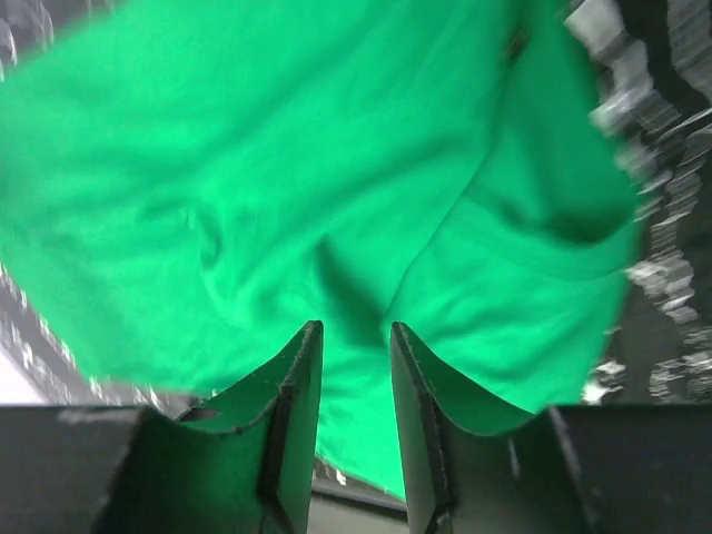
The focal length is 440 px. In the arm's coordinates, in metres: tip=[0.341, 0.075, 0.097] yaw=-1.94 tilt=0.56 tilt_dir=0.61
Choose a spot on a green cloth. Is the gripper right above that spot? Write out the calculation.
Green cloth: pixel (230, 171)
Spot straight below the gripper: (436, 226)
Error right in the picture ≈ -0.124 m
Error up in the picture ≈ 0.011 m
Picture right, in the arm's axes = (cos(yaw), sin(yaw)) = (cos(-1.94), sin(-1.94)) = (-0.361, -0.933)
Picture up, in the arm's axes = (-sin(yaw), cos(yaw)) = (0.933, -0.361)
Move = error right · picture right + error up · picture up = -0.124 · (-0.361, -0.933) + 0.011 · (0.933, -0.361) = (0.055, 0.112) m
Target = tip + move = (0.341, 0.075) + (0.055, 0.112) = (0.396, 0.187) m
Length of the move = √(0.055² + 0.112²) = 0.125 m
Lined up (within 0.02 m)? 0.125 ≥ 0.02, so no
